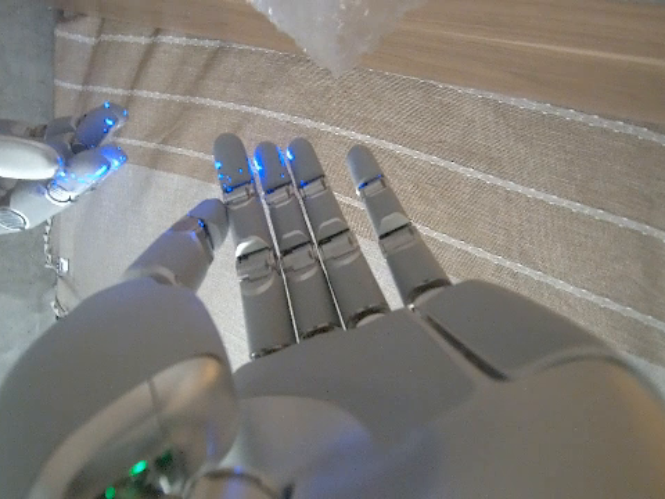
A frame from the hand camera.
Q1. Give me the range from the camera to the point at (435,234). Roughly is fine.
A1. around 23 inches

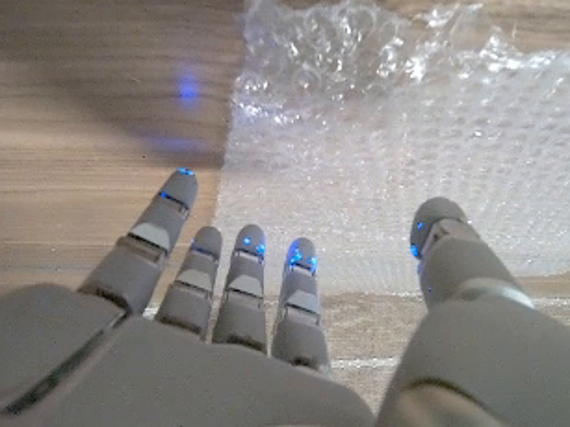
Q2. Give me the range from the camera to the point at (285,64). Roughly is fine.
A2. around 6 inches

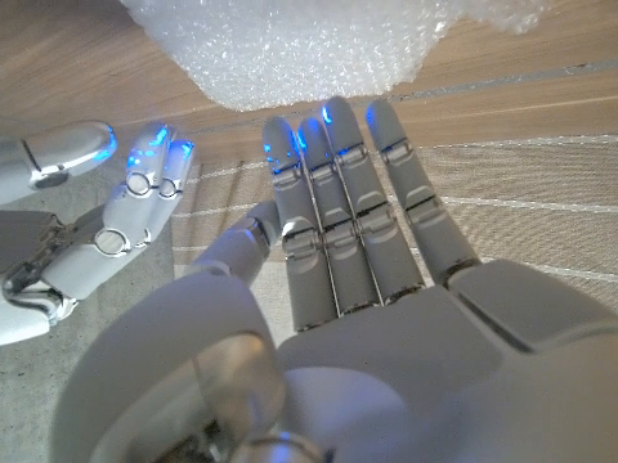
Q3. Give me the range from the camera to the point at (0,412). Roughly is fine.
A3. around 29 inches

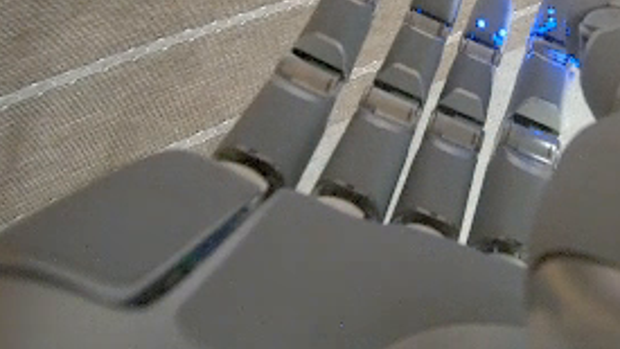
Q4. Give me the range from the camera to the point at (147,124). Roughly is fine.
A4. around 26 inches

